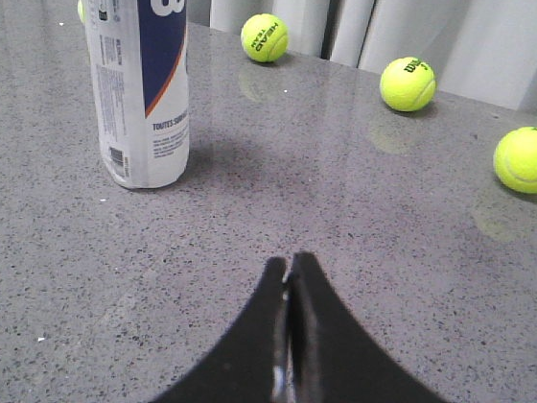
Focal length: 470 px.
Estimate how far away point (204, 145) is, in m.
0.48
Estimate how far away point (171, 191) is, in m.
0.41
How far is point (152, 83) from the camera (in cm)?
35.1
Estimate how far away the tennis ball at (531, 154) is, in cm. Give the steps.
Actual size ≈ 6.4 cm
Endpoints: (531, 127), (531, 193)
Apparent size = 193 - 127 = 66 px
Depth = focal length · actual size / apparent size = 470 · 6.4 / 66 = 45.6 cm
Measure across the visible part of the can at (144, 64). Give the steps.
Actual size ≈ 6.7 cm
Endpoints: (91, 65), (185, 64)
Apparent size = √((185 - 91)² + (65 - 64)²) = 94 px
